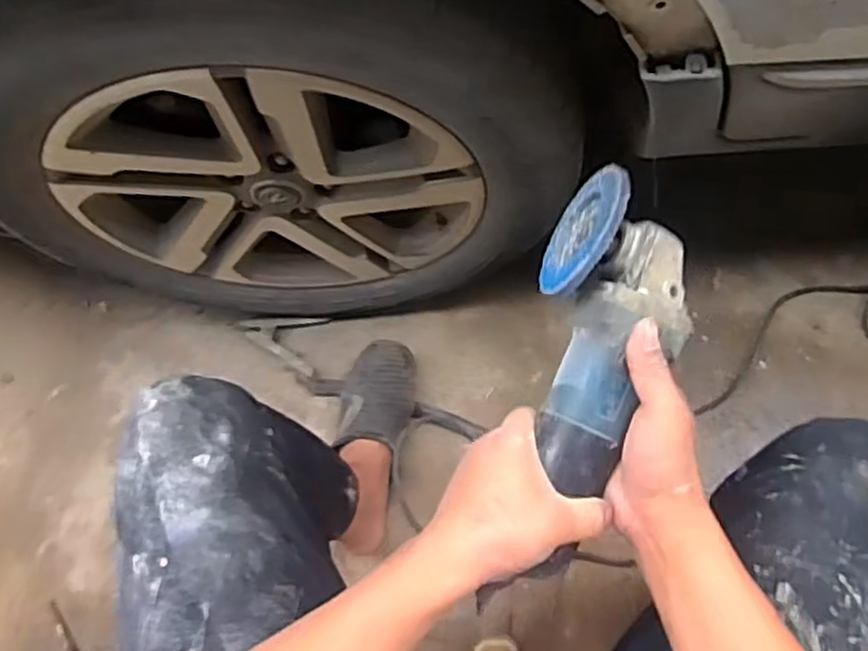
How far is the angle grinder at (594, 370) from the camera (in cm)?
53.9
